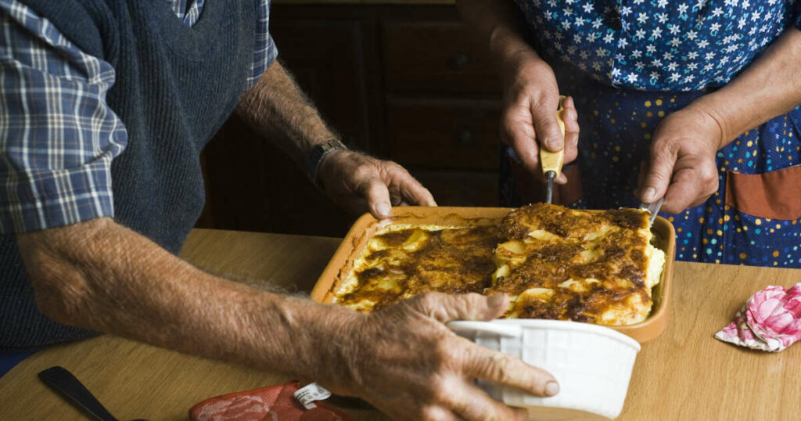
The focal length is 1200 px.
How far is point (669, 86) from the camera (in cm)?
144.9
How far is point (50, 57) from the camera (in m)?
1.04
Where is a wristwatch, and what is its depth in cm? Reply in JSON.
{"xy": [320, 157], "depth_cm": 149.7}
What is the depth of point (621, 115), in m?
1.49
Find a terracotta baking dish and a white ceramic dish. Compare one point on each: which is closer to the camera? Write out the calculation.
Terracotta baking dish: at (485, 217), depth ≈ 134.3 cm
White ceramic dish: at (565, 359), depth ≈ 96.7 cm
Depths: 96.7 < 134.3
Answer: white ceramic dish
